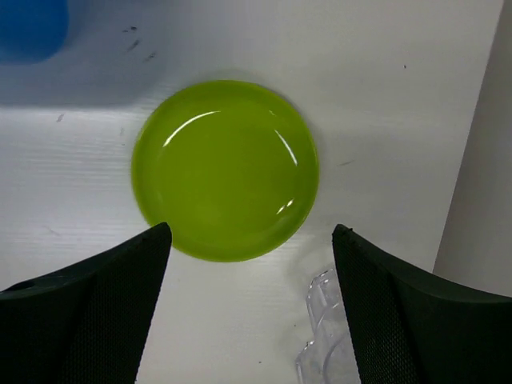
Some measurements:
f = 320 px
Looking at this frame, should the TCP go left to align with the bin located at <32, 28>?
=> yes
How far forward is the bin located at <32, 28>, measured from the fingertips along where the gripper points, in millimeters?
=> 139 mm
